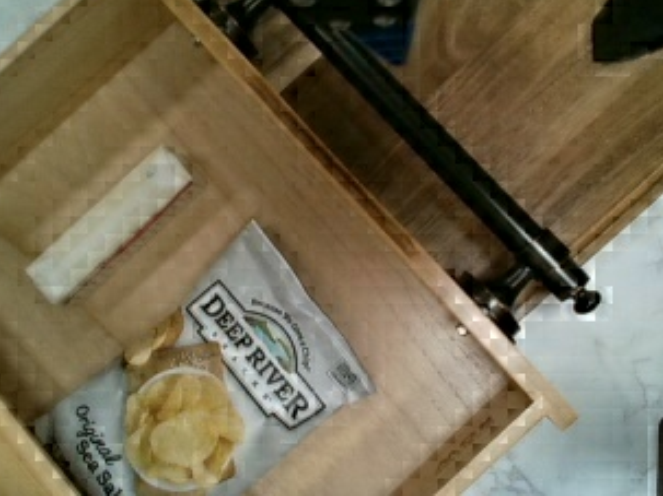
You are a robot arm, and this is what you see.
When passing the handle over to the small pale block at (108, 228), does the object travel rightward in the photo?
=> No
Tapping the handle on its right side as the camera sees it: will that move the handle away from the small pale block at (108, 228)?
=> No
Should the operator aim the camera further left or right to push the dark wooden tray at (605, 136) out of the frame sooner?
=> Left
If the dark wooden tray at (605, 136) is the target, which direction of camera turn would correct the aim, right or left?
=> Right
